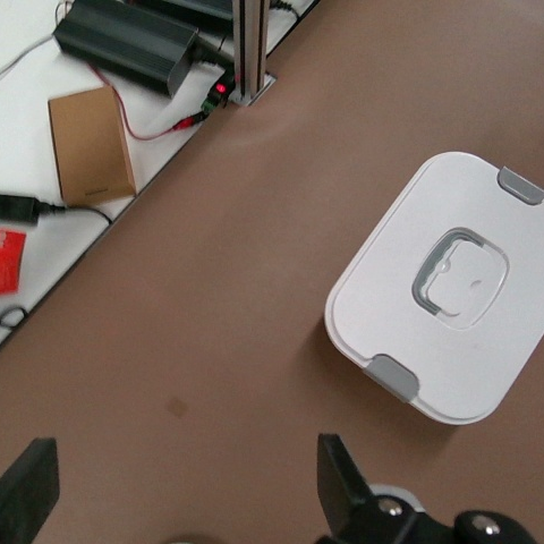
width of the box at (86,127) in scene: 0.120 m
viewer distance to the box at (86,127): 0.751 m
